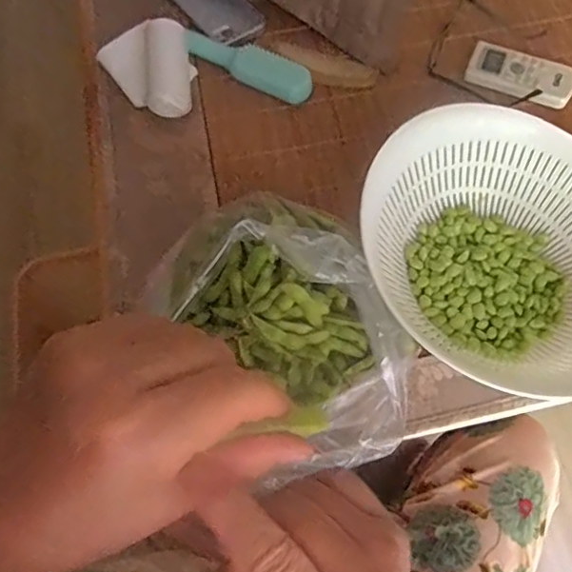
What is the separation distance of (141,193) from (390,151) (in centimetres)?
27.5

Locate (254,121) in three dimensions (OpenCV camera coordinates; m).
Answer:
(-0.034, -0.189, 0.639)

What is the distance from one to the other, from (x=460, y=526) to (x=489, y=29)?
1.936 ft

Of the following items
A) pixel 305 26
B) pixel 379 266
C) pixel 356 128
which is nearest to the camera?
pixel 379 266

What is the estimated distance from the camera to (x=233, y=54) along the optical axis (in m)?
0.659

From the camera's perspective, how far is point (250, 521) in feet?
0.637

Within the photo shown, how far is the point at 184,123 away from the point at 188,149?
0.131ft

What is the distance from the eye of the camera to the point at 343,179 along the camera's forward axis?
599 millimetres

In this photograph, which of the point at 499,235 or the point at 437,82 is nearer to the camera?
the point at 499,235

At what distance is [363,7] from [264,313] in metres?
0.433

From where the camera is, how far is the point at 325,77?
662 mm

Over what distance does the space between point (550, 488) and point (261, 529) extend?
0.430m

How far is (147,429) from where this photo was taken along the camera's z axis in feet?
0.579

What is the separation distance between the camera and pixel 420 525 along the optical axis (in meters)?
0.501

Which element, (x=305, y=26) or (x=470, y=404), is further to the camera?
(x=305, y=26)

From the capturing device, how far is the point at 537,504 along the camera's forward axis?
49.3 centimetres

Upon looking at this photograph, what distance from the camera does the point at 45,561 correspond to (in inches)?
7.77

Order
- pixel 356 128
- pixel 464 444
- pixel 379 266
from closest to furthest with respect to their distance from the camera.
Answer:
pixel 379 266 → pixel 464 444 → pixel 356 128

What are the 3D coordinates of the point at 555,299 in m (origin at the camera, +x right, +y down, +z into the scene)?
(0.260, 0.013, 0.505)

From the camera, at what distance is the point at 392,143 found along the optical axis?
0.502 meters

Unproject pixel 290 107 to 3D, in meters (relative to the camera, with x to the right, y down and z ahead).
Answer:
(0.008, -0.208, 0.644)

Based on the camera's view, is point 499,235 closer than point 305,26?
Yes

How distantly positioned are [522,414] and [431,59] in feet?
1.387
